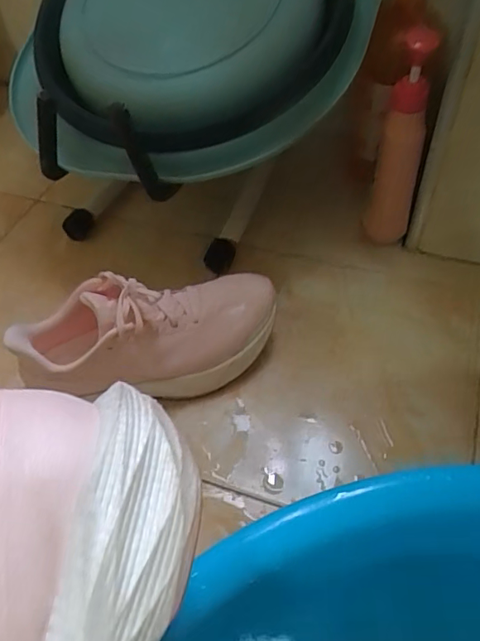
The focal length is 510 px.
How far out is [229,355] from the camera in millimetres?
491

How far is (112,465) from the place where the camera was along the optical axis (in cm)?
16.7

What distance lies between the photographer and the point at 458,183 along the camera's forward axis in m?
0.534

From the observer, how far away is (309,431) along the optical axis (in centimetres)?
48.2

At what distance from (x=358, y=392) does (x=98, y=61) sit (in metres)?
0.416

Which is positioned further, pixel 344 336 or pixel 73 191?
pixel 73 191

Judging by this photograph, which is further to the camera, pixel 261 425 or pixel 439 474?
pixel 261 425

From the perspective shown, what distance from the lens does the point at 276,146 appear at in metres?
0.495

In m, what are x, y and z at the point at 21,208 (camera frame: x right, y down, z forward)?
(-0.306, -0.157, 0.719)

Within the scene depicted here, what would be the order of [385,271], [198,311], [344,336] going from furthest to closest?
[385,271] > [344,336] > [198,311]

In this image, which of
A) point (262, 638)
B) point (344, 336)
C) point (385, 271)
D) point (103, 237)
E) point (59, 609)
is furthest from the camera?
point (103, 237)

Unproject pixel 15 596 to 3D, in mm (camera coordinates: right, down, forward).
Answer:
(-62, 76, 141)

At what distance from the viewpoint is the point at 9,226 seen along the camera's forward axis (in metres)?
0.697

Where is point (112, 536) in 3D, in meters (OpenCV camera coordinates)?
(-0.039, 0.065, 0.155)

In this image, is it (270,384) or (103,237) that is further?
(103,237)

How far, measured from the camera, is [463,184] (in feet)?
1.744

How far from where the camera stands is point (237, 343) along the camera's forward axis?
1.622 ft

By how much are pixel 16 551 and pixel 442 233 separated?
0.555 meters

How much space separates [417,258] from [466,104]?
18.6 cm

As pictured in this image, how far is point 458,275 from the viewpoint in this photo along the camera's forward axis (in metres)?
0.595

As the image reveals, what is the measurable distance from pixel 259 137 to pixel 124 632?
0.435 metres

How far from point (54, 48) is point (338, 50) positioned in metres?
0.297

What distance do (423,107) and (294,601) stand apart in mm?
487
